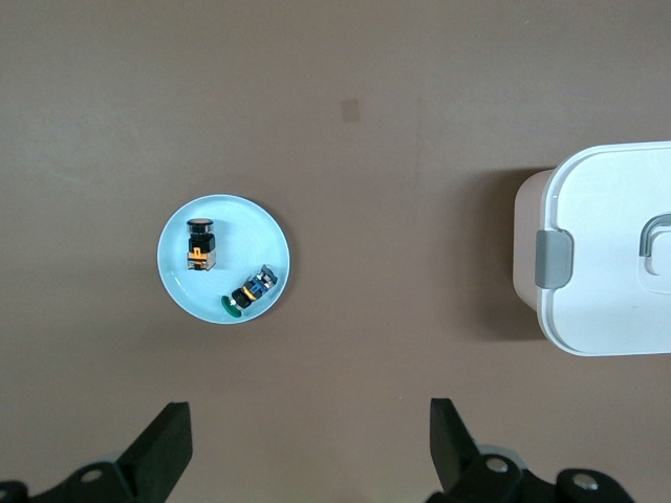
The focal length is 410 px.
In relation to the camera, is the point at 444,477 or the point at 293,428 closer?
the point at 444,477

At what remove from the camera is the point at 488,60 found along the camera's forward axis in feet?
1.806

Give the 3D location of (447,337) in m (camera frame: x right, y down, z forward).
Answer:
(0.164, 0.124, 0.614)

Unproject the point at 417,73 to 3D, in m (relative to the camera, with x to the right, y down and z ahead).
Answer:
(0.108, -0.249, 0.552)

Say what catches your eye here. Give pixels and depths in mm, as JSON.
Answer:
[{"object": "switch", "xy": [200, 246], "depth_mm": 551}]

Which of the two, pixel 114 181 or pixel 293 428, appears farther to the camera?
pixel 293 428

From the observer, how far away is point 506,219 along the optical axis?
0.586 meters

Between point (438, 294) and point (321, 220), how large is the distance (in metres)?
0.205

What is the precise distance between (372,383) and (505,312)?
228mm

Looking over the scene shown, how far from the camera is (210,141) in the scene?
56.3cm

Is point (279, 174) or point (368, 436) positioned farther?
point (368, 436)

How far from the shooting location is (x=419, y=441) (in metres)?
0.642

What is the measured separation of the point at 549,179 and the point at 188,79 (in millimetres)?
473

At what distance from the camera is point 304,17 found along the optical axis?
0.538 meters

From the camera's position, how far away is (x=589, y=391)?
632 mm

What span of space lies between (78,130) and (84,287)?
0.735ft

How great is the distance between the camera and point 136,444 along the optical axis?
11.8 centimetres

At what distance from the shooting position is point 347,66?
54.9 centimetres
